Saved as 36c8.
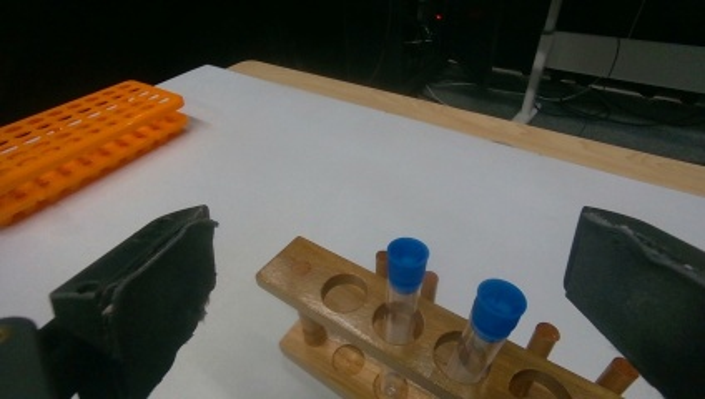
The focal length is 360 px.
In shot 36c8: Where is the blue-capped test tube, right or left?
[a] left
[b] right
b
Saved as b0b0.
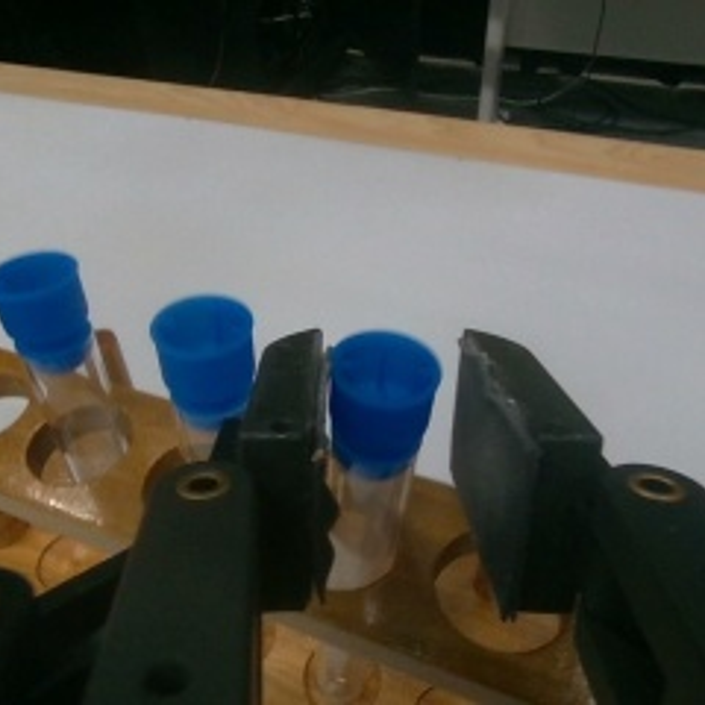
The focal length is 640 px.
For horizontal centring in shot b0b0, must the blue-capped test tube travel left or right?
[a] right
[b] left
a
